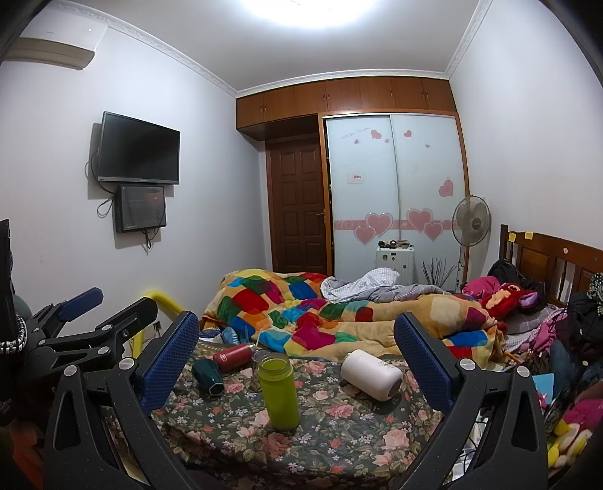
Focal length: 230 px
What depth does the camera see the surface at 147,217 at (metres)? 1.328
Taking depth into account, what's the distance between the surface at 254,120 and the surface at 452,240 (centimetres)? 263.2
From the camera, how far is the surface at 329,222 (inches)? 95.8
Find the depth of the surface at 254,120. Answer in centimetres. 247.5
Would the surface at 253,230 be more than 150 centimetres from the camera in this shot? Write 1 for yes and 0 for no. 1
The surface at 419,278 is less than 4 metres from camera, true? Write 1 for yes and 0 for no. 1
